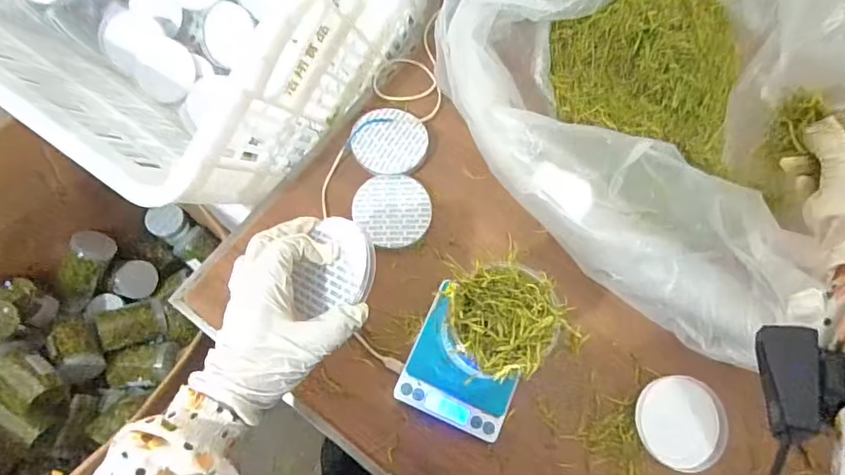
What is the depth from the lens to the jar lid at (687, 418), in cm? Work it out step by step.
Edges: (681, 375), (681, 472)
Actual size across the view ≈ 9.4 cm
Apparent size = 472 − 375 = 97 px
Focal length ≈ 500 px
Depth = focal length × actual size / apparent size = 500 × 9.4 / 97 = 48.5 cm
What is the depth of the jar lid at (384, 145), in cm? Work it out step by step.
Edges: (348, 141), (429, 141)
Actual size across the view ≈ 8.9 cm
Apparent size = 429 − 348 = 81 px
Depth = focal length × actual size / apparent size = 500 × 8.9 / 81 = 54.9 cm
